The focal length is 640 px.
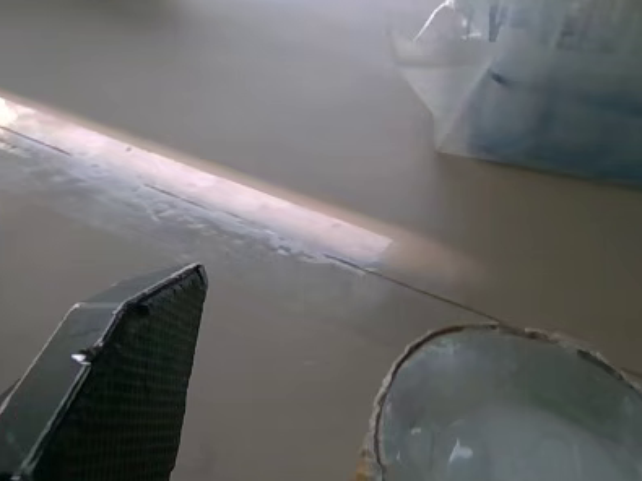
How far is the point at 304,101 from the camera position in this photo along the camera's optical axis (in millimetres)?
352

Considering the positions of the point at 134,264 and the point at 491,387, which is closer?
the point at 491,387

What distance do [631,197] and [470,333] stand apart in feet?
0.753

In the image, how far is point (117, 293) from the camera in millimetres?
82

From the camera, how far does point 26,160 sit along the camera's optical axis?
0.290 m

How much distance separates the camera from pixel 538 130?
12.24 inches

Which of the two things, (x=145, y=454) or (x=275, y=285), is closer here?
(x=145, y=454)

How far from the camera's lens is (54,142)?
30.3 cm

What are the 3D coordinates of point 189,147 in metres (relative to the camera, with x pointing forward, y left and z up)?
(0.308, 0.062, 0.044)

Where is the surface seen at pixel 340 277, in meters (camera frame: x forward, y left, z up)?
(0.244, -0.008, -0.014)

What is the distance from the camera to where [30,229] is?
254 millimetres

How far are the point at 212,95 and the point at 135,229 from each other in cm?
11.8

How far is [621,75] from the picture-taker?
294mm

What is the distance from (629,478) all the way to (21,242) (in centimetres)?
22.4

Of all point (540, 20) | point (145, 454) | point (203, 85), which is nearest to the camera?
point (145, 454)

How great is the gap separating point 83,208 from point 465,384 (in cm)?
20.7

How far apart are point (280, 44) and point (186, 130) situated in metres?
0.123

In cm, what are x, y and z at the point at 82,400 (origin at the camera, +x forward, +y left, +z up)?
(6.6, 2.3, -1.6)

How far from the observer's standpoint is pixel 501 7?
293mm

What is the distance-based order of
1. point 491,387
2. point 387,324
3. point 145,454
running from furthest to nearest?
1. point 387,324
2. point 491,387
3. point 145,454

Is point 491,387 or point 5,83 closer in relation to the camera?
point 491,387

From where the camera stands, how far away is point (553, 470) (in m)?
0.091

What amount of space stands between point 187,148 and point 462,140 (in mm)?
135
